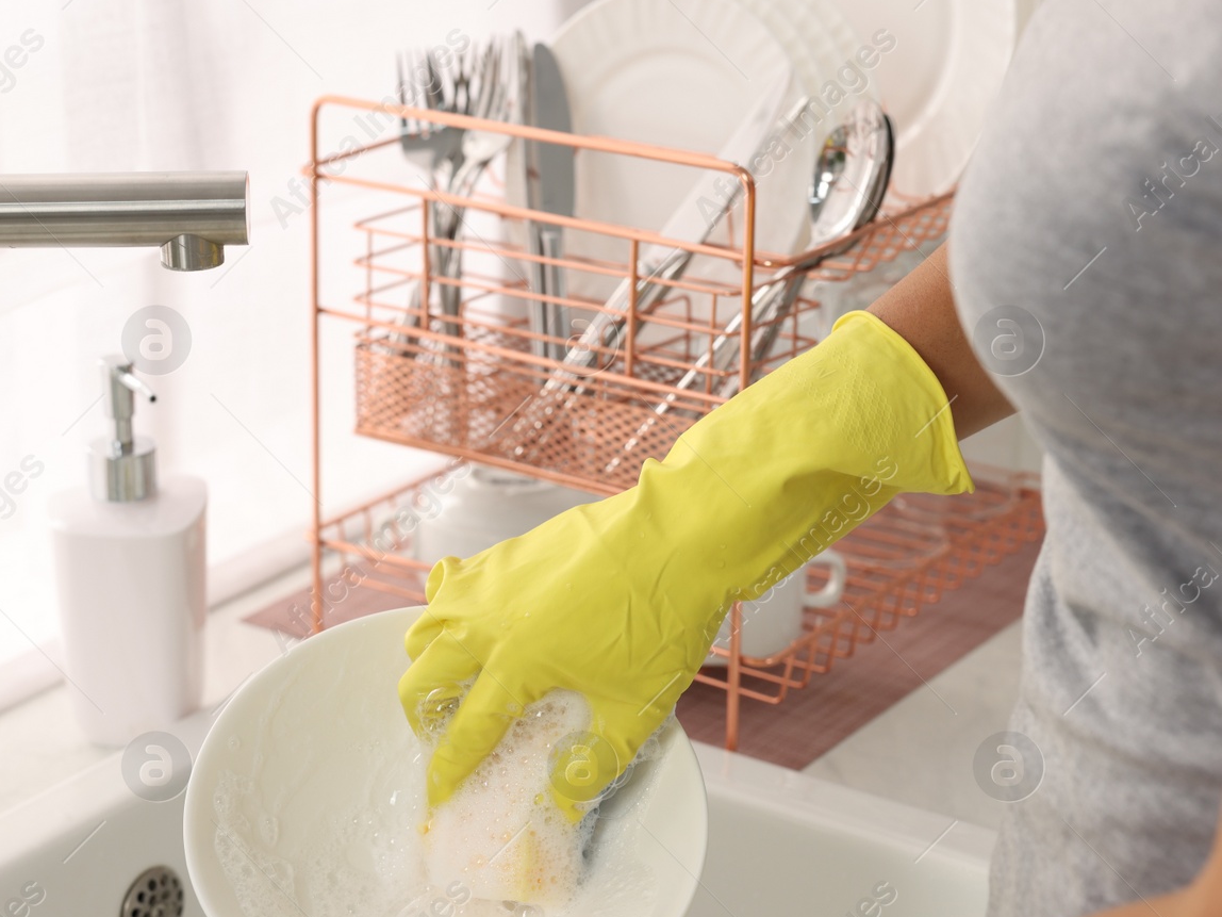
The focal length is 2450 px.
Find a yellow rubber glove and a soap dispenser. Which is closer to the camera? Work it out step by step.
Yellow rubber glove: pixel (676, 557), depth ≈ 98.7 cm
Soap dispenser: pixel (131, 577), depth ≈ 117.6 cm
Compare the depths: 98.7 < 117.6
Closer to the camera: yellow rubber glove
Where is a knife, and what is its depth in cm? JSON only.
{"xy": [549, 196], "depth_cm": 122.3}
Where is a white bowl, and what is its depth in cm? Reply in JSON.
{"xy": [361, 818], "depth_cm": 100.6}
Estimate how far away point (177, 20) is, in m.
1.282
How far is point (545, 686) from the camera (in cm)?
98.5
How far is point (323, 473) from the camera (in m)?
1.510
